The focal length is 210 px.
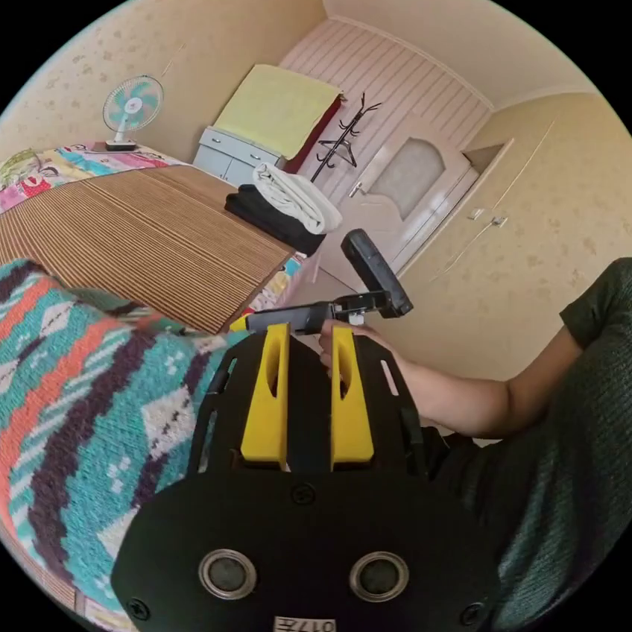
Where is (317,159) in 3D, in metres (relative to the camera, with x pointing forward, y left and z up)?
(2.266, -0.031, 1.983)

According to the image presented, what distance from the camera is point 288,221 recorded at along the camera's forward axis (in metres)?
0.84

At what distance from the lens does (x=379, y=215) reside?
2.65 meters

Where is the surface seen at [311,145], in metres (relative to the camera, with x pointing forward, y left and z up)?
(2.145, 0.051, 2.128)

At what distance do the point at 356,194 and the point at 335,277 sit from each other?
4.225ft

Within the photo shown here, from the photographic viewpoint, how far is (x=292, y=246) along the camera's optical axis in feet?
2.95

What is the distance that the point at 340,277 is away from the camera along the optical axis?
3.26m

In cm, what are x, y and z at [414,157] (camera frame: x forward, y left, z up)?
(212.4, -127.5, 207.3)

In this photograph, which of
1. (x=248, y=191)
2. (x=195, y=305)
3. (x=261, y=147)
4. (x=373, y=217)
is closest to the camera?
(x=195, y=305)

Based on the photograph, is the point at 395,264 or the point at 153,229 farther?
the point at 395,264

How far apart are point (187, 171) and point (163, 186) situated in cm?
39.4

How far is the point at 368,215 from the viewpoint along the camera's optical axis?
266.1cm

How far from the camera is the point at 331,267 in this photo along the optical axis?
3.17 m

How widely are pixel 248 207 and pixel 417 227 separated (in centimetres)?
266.1

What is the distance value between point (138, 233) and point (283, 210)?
562mm

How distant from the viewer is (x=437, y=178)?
2206mm

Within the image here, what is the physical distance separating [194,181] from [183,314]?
94.3cm

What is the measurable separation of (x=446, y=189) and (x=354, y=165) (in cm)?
129.0

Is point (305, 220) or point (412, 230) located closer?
point (305, 220)

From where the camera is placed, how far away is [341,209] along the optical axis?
2630mm

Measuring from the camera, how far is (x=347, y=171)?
7.833 feet

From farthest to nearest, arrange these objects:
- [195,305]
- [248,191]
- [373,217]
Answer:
[373,217] → [248,191] → [195,305]

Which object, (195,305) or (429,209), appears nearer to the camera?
(195,305)
